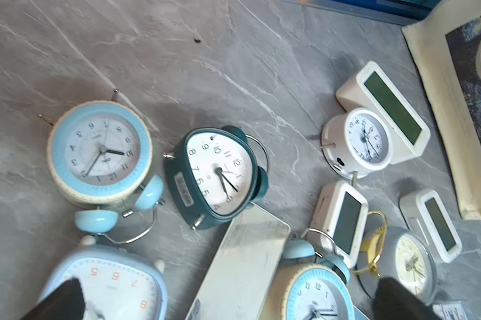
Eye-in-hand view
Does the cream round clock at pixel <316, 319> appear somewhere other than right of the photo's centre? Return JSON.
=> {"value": "no"}
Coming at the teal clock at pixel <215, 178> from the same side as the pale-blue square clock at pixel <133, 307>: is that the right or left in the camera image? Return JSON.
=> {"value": "left"}
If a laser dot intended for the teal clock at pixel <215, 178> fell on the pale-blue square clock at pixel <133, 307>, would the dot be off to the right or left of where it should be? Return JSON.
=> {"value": "left"}
